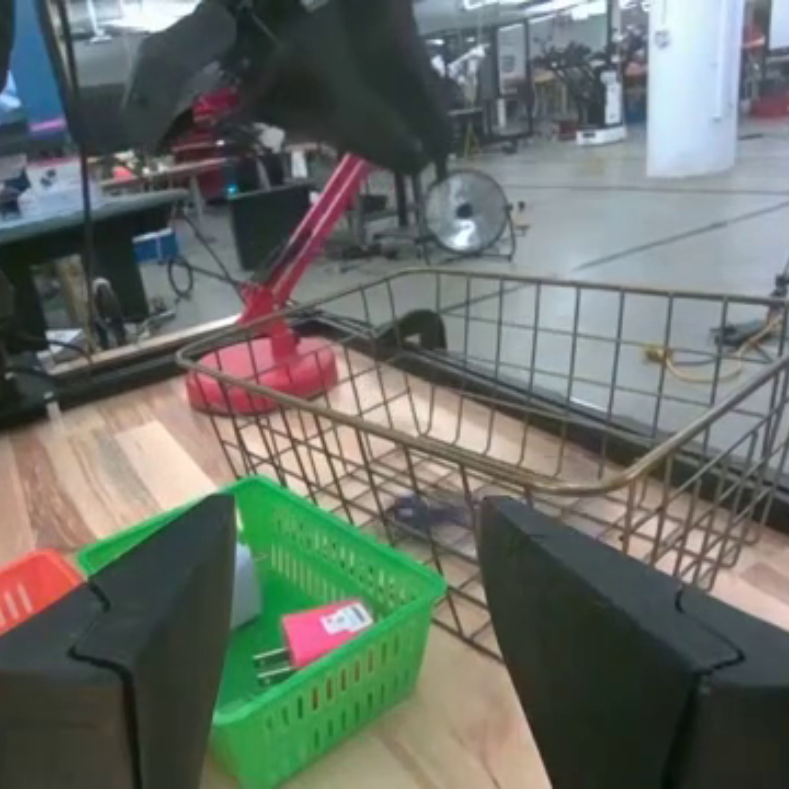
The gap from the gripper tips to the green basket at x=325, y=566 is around 0.27 metres.
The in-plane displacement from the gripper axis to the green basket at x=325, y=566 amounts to 0.01 metres right and 0.15 metres down.
